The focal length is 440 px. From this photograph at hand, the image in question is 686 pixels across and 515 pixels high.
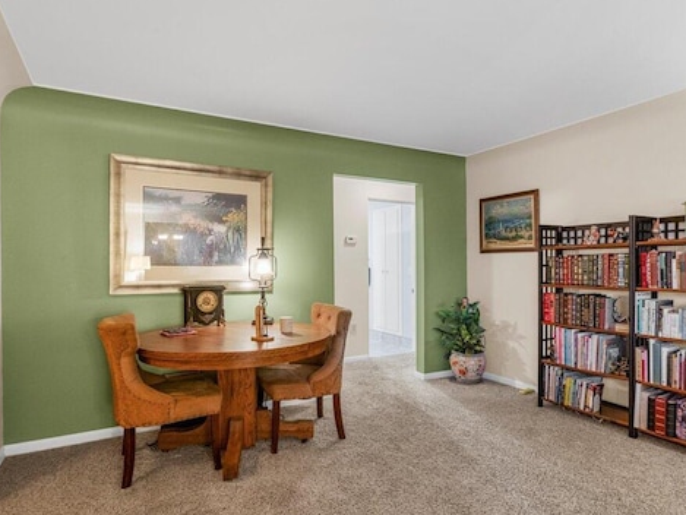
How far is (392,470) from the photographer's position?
273 cm

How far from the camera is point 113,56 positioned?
9.08 ft

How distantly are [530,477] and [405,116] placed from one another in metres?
2.85

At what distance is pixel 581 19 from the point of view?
87.7 inches

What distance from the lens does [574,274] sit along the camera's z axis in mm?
3696

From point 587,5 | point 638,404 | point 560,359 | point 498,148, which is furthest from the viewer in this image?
point 498,148

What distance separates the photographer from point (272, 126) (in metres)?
4.05

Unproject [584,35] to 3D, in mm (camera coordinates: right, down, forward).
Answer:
(1351, -1238, 2388)

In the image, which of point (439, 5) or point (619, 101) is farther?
point (619, 101)

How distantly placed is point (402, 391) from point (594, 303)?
1953 millimetres

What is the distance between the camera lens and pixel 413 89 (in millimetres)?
3193

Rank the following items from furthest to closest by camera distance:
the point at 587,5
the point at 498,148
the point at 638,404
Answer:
the point at 498,148, the point at 638,404, the point at 587,5

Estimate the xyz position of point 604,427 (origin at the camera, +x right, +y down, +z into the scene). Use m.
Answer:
(2.03, 1.32, 3.31)

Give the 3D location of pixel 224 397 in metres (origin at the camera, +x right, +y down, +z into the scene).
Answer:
(-0.73, 0.87, 2.81)

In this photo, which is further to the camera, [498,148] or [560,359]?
[498,148]

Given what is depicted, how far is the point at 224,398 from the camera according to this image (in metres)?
2.80

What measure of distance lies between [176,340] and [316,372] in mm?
958

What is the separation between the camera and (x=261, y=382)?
122 inches

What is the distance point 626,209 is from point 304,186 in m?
2.79

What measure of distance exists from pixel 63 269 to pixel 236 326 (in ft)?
4.17

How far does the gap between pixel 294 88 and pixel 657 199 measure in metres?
2.89

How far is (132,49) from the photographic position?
2.67m

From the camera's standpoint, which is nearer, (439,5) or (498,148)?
(439,5)
